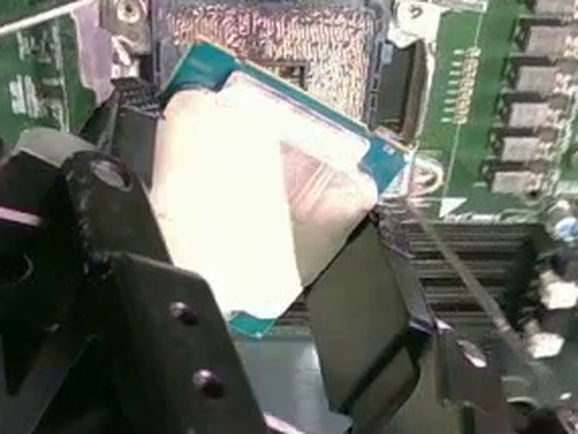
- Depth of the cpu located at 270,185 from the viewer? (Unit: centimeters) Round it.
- I'd say 14 centimeters.
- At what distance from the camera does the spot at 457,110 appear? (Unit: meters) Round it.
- I'd say 0.22 meters.
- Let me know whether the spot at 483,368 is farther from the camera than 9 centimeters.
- Yep.
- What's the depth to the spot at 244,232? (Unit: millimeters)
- Around 139 millimeters.
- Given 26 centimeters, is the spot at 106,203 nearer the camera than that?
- Yep.
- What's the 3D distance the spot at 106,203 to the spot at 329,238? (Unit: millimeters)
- Looks like 54 millimeters.
